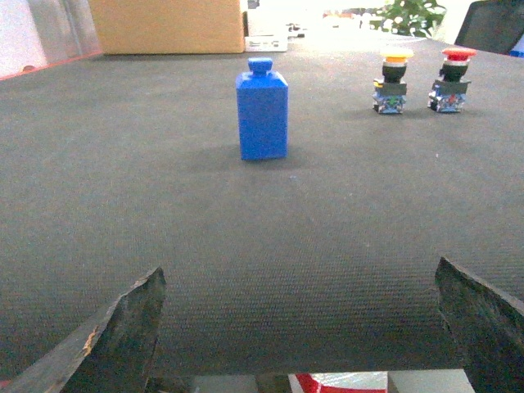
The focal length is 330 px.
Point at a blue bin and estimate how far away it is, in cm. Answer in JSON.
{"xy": [260, 88], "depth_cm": 28.9}
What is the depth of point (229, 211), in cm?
24.9
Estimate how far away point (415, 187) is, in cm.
27.4
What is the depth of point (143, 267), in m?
0.202
